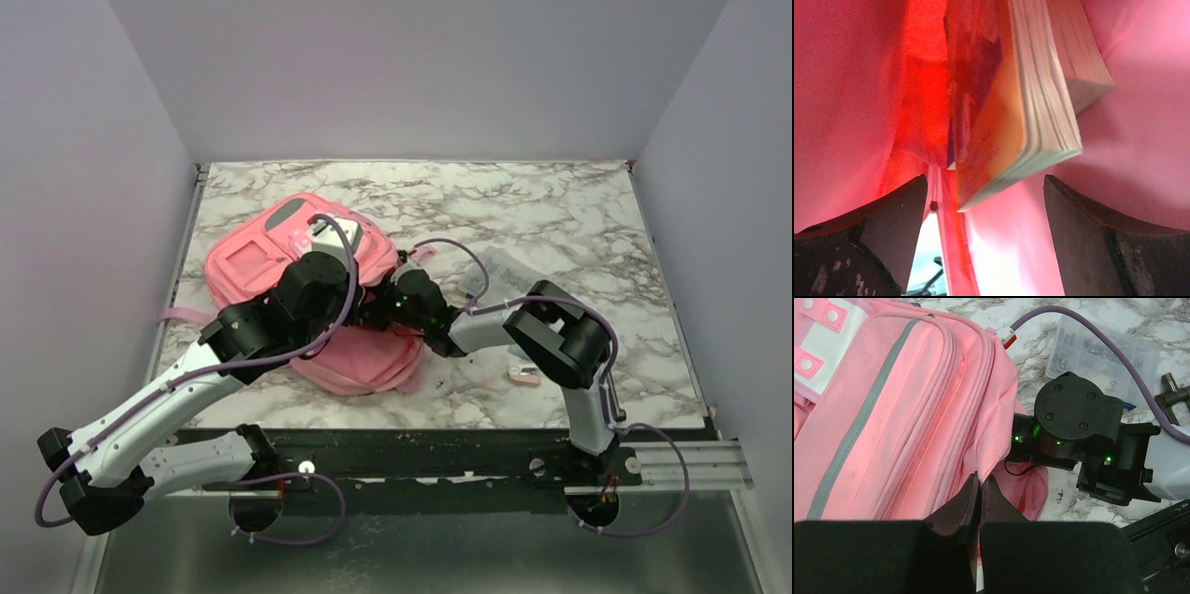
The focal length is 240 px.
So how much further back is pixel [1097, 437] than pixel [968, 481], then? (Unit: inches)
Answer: 2.2 in
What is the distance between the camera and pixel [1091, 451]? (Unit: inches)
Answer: 8.3 in
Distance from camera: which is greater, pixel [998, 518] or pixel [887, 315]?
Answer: Pixel [887, 315]
